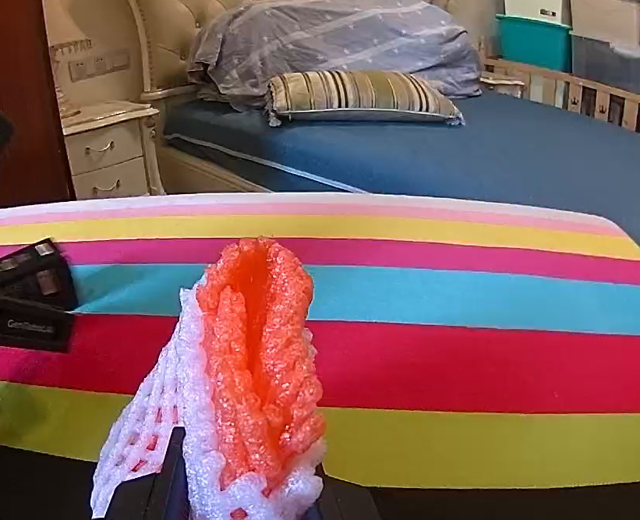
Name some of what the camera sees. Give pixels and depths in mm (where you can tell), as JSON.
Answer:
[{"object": "orange-and-white foam fruit net", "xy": [251, 405]}, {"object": "bed", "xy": [469, 155], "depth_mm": 1052}, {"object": "box", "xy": [25, 276], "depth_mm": 243}]

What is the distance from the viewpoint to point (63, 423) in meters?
0.188

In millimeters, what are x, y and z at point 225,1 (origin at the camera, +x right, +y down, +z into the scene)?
(-346, -1104, 1801)

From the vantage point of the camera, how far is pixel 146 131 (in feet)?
5.213

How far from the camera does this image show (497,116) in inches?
61.24

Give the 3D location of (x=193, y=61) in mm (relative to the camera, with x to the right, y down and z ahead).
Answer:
(-426, -733, 1605)

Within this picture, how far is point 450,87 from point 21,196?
1.723 metres

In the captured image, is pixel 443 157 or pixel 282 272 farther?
pixel 443 157

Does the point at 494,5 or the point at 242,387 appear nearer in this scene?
the point at 242,387

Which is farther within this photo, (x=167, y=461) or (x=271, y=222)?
(x=271, y=222)

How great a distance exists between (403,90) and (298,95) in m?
0.295

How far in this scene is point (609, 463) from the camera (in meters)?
0.173

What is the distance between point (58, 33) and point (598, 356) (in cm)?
191.1

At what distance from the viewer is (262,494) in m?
0.078

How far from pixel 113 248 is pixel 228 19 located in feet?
4.783

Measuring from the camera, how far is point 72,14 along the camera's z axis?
1502mm

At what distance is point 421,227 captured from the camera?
378 mm

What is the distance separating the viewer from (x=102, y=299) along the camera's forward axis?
0.282 metres
